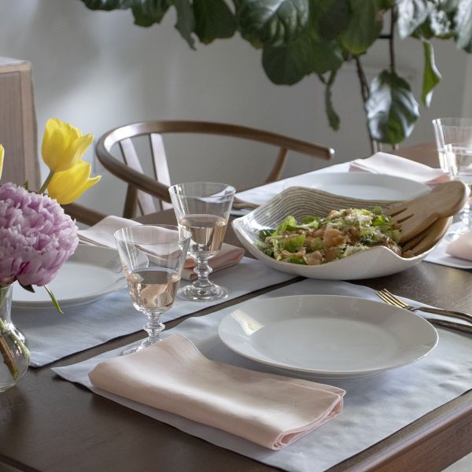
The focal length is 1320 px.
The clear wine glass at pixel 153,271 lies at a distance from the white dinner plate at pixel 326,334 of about 24 cm.
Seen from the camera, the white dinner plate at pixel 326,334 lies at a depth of 159 cm.
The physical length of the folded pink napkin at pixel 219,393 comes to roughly 26 cm.
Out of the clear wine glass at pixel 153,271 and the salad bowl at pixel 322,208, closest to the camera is the clear wine glass.
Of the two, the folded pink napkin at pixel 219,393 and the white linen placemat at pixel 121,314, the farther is the white linen placemat.
